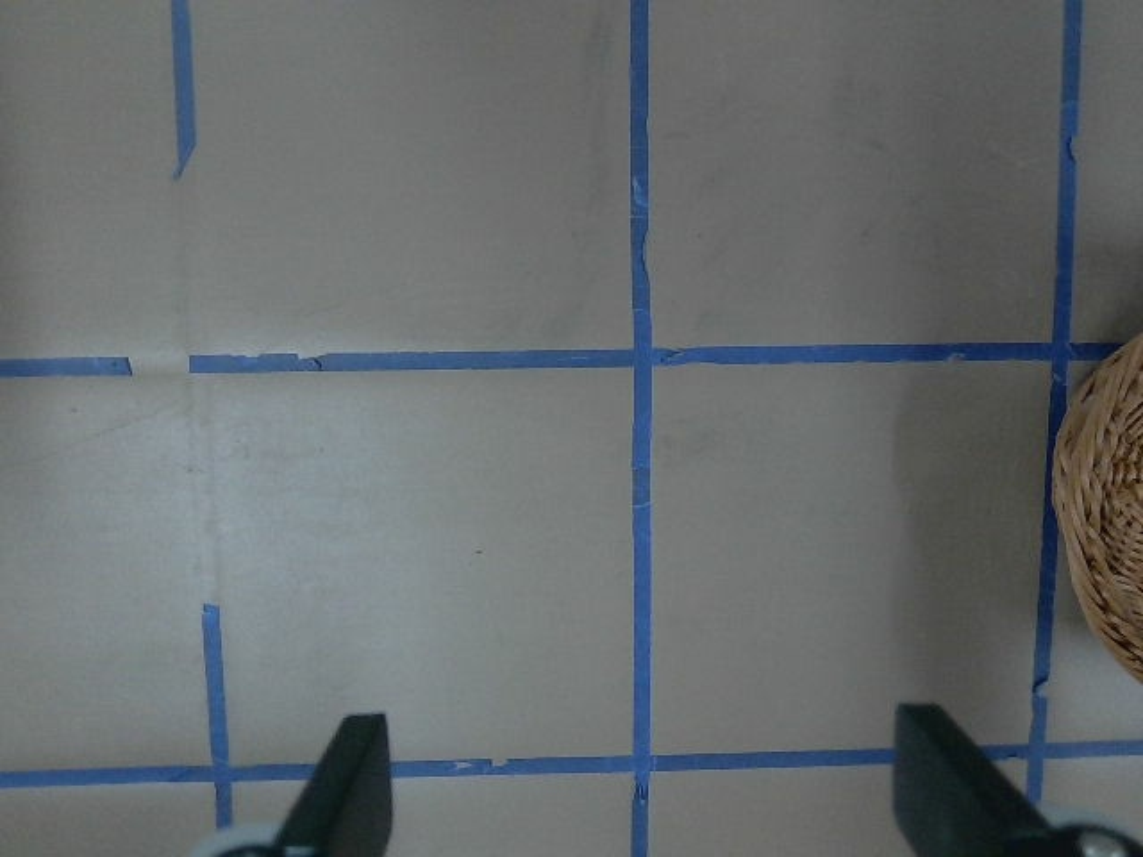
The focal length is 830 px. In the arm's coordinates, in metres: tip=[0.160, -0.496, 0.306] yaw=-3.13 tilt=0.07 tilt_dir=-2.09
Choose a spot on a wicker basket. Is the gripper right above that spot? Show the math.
Wicker basket: at (1097, 474)
Going straight down, the gripper lands at: (583, 507)
Gap right in the image ~ 0.247 m
Gap up in the image ~ 0.021 m
Image right, in the arm's axes = (cos(yaw), sin(yaw)) = (cos(-3.13), sin(-3.13)) = (-1.000, -0.012)
Image up, in the arm's axes = (-sin(yaw), cos(yaw)) = (0.012, -1.000)
Move = gap right * image right + gap up * image up = 0.247 * (-1.000, -0.012) + 0.021 * (0.012, -1.000) = (-0.247, -0.024) m
New position = tip + move = (0.160, -0.496) + (-0.247, -0.024) = (-0.087, -0.520) m
Length of the move = sqrt((-0.247)**2 + (-0.024)**2) = 0.248 m
Lined up (within 0.02 m)? 0.248 >= 0.02, so no
